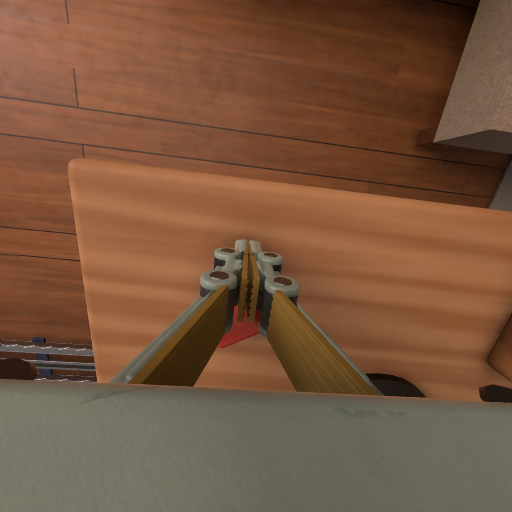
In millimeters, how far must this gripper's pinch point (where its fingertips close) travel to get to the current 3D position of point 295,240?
64

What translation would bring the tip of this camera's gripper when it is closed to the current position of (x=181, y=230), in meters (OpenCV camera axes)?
(-0.069, -0.032, 0.023)

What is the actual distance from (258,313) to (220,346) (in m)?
0.051

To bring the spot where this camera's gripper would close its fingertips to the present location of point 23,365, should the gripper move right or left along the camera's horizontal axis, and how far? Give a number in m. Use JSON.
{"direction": "left", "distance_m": 0.029}

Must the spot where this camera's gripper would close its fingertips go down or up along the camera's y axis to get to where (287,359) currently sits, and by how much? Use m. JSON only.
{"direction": "down", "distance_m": 0.042}

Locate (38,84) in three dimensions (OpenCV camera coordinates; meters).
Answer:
(-0.830, -0.654, 0.822)

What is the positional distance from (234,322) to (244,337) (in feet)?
0.067

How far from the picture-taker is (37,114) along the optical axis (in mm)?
851

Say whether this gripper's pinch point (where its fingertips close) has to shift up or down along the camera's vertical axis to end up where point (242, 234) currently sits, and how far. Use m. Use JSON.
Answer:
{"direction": "up", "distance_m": 0.029}

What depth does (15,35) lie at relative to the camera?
0.774 meters

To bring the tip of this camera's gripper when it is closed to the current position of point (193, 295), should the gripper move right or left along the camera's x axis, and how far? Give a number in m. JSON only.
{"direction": "left", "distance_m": 0.063}

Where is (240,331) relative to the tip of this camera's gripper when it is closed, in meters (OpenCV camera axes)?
(-0.007, 0.068, 0.011)

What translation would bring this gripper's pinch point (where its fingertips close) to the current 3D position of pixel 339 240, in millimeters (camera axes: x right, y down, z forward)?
(99, -23, 34)

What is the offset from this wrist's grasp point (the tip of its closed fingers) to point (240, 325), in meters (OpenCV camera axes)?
(-0.007, 0.061, 0.009)

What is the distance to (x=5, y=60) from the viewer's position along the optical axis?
0.795 metres

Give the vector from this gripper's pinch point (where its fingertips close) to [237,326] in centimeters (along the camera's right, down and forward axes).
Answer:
(-1.0, 6.2, 0.9)

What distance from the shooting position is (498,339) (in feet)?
0.929

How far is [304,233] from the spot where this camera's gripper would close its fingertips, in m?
0.074

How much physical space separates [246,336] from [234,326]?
0.056 feet

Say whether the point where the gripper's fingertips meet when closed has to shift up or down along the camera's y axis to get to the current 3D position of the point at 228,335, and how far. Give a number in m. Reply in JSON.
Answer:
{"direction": "down", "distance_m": 0.072}
